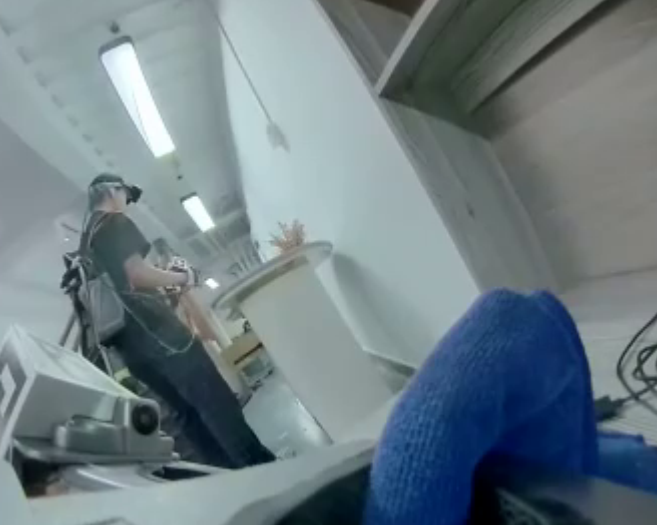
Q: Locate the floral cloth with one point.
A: Floral cloth not visible
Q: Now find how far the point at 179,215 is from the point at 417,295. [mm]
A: 4095mm
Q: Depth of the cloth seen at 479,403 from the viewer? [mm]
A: 68mm
